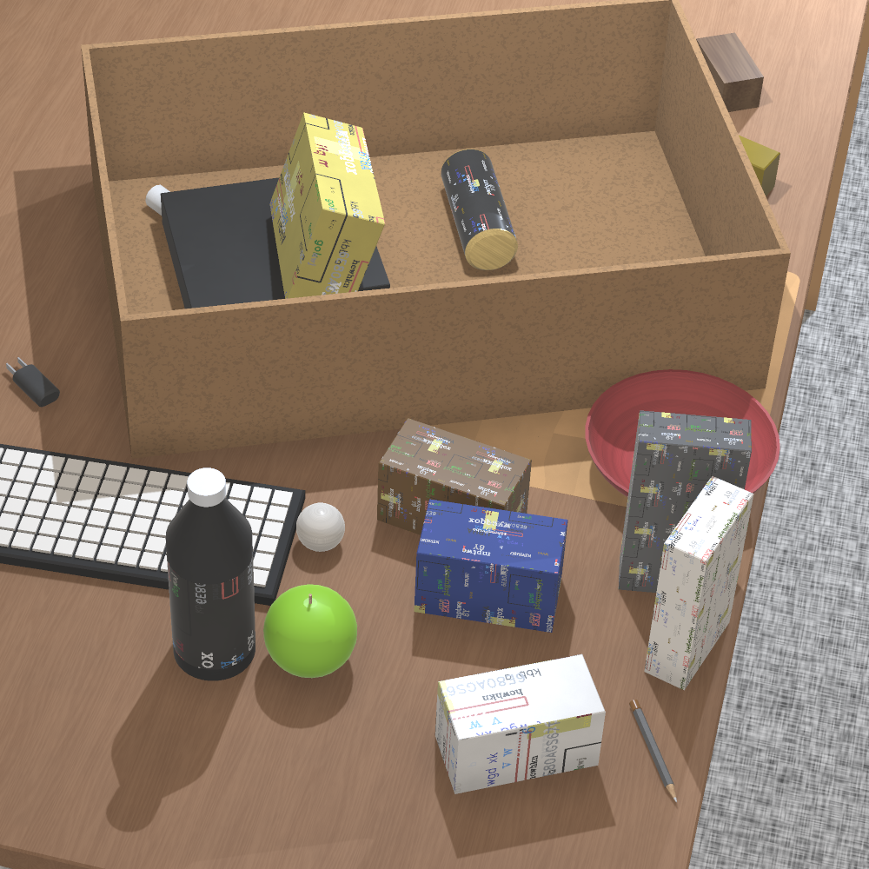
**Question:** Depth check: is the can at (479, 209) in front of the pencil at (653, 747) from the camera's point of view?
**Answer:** No.

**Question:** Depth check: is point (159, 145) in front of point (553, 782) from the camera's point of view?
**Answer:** No.

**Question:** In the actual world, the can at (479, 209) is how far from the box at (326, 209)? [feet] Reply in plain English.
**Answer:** Measured in 3D, the distance from the can at (479, 209) to the box at (326, 209) is 0.8 ft.

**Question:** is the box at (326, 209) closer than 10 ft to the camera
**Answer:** Yes.

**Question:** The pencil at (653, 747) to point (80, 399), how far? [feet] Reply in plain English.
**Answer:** The pencil at (653, 747) and point (80, 399) sit about 2.1 ft from each other.

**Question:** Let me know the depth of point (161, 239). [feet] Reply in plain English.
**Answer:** In camera coordinates, point (161, 239) has a depth of 7.8 ft.

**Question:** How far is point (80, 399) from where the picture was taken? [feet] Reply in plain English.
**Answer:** From where the picture was taken, point (80, 399) is about 7.3 ft away.

